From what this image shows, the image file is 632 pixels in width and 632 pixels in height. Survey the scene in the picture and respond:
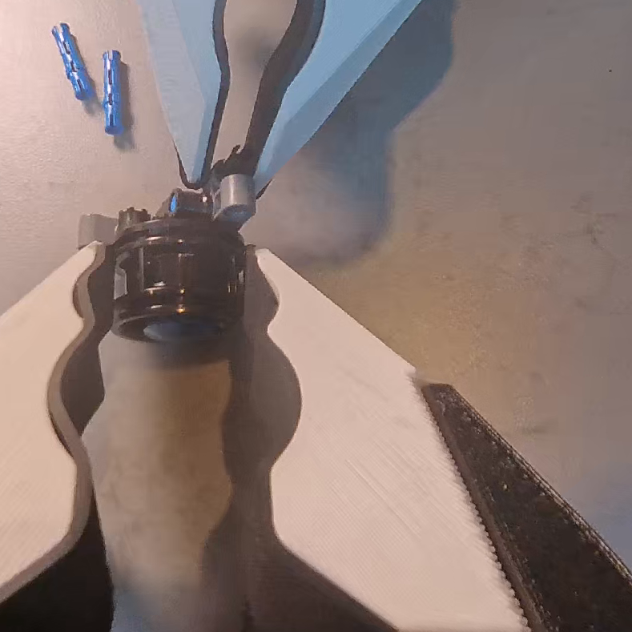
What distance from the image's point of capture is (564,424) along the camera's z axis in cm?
15.5

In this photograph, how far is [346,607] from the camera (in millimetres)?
68

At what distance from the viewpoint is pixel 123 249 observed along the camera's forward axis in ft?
0.43

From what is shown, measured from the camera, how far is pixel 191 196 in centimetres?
13.7

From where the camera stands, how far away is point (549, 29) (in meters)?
0.18

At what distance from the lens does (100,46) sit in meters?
0.17

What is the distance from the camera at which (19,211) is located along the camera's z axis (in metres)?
0.16

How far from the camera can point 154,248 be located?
129 mm

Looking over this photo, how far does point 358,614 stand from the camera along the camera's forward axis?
6.7 centimetres
